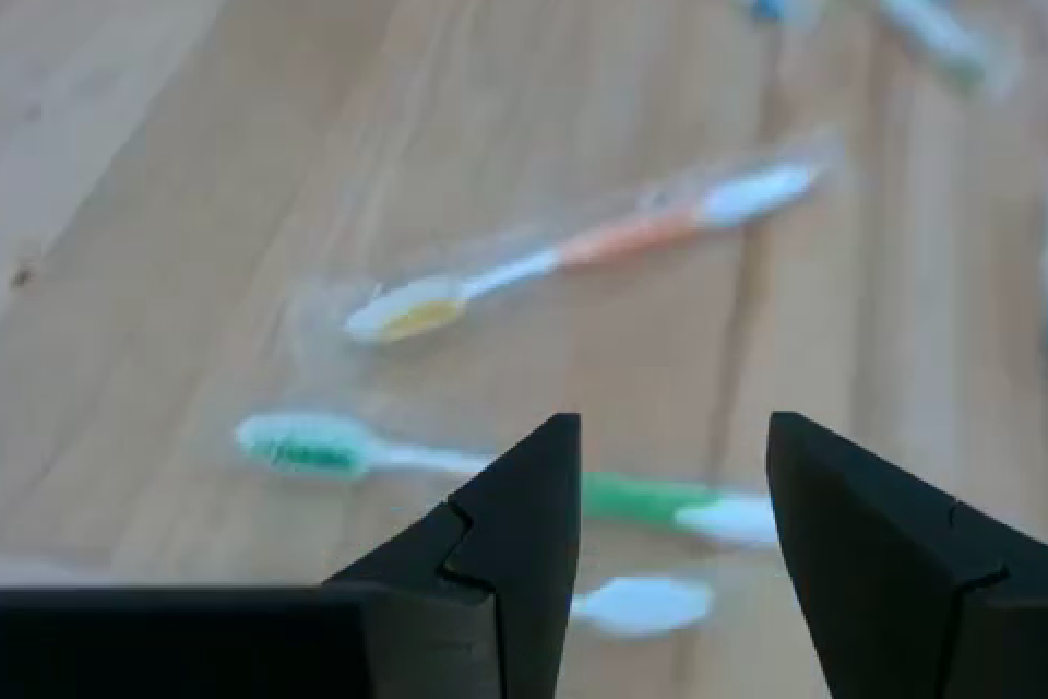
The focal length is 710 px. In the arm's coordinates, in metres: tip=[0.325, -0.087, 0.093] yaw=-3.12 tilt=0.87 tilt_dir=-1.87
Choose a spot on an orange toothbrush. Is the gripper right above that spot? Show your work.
Orange toothbrush: pixel (581, 250)
Spot straight below the gripper: (523, 533)
Offset right in the image ≈ 0.013 m
Offset up in the image ≈ 0.085 m
Image right, in the arm's axes = (cos(yaw), sin(yaw)) = (cos(-3.12), sin(-3.12)) = (-1.000, -0.022)
Image up, in the arm's axes = (-sin(yaw), cos(yaw)) = (0.022, -1.000)
Move = offset right * image right + offset up * image up = 0.013 * (-1.000, -0.022) + 0.085 * (0.022, -1.000) = (-0.011, -0.085) m
New position = tip + move = (0.325, -0.087) + (-0.011, -0.085) = (0.314, -0.172) m
Length of the move = sqrt((-0.011)^2 + (-0.085)^2) = 0.086 m
Lined up (within 0.02 m)? 0.086 >= 0.02, so no
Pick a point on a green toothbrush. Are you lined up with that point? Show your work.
Green toothbrush: pixel (640, 501)
Spot straight below the gripper: (523, 533)
Offset right in the image ≈ 0.033 m
Offset up in the image ≈ 0.009 m
Image right, in the arm's axes = (cos(yaw), sin(yaw)) = (cos(-3.12), sin(-3.12)) = (-1.000, -0.022)
Image up, in the arm's axes = (-sin(yaw), cos(yaw)) = (0.022, -1.000)
Move = offset right * image right + offset up * image up = 0.033 * (-1.000, -0.022) + 0.009 * (0.022, -1.000) = (-0.033, -0.010) m
New position = tip + move = (0.325, -0.087) + (-0.033, -0.010) = (0.292, -0.097) m
Length of the move = sqrt((-0.033)^2 + (-0.010)^2) = 0.034 m
Lined up (within 0.02 m)? 0.034 >= 0.02, so no
